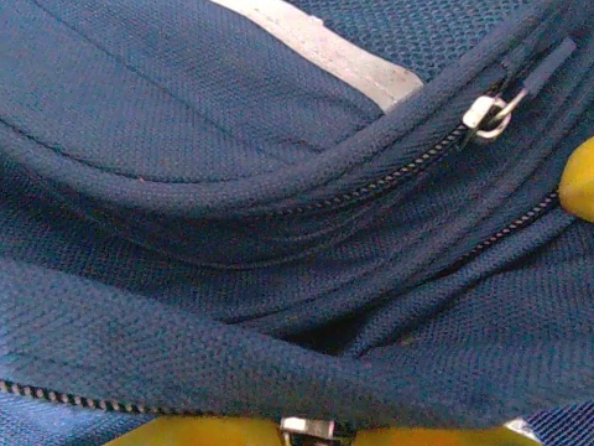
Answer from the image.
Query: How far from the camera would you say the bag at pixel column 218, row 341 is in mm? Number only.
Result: 64
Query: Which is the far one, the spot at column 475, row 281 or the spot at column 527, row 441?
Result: spot at column 475, row 281
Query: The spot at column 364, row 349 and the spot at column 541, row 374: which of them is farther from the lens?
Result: spot at column 364, row 349
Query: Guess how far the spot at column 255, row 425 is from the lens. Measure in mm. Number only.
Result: 71
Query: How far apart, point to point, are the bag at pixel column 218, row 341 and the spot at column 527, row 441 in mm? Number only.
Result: 43
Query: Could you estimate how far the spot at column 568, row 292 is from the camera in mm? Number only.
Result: 82
